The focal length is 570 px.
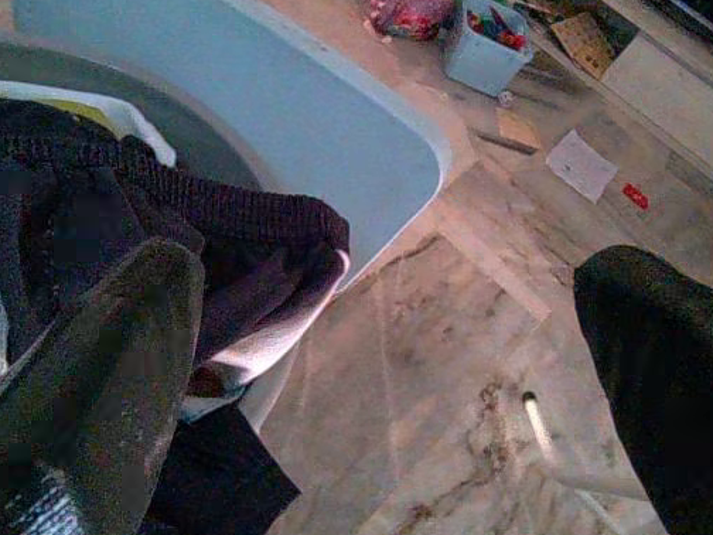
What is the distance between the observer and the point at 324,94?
397 mm

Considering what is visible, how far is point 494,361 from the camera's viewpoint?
117.7cm

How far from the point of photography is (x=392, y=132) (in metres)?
0.395

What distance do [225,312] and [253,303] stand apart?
14 millimetres

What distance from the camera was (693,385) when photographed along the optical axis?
0.243 feet

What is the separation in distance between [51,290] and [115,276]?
127 mm

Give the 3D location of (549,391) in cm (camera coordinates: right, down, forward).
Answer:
(39.3, 25.1, 119.0)

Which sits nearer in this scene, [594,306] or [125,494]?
[125,494]

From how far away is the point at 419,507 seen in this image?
3.095 feet

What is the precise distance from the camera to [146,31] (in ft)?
1.366

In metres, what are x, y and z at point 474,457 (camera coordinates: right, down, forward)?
(0.208, 0.334, 1.036)

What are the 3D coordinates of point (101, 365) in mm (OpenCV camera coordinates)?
(-30, 12, 68)

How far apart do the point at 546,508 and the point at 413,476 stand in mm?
259

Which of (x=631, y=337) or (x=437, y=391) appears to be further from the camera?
(x=437, y=391)

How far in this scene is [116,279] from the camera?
0.084m

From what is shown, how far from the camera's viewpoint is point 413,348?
3.660 feet

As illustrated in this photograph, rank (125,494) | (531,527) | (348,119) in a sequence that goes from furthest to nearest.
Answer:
1. (531,527)
2. (348,119)
3. (125,494)

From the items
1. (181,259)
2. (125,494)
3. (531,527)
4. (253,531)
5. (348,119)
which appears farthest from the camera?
(531,527)

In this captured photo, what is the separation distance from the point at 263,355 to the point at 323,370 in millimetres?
762

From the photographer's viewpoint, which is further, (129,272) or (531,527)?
(531,527)

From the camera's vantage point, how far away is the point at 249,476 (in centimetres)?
24.5

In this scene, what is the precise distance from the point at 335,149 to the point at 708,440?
1.197 ft

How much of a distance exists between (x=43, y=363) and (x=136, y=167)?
0.197 metres
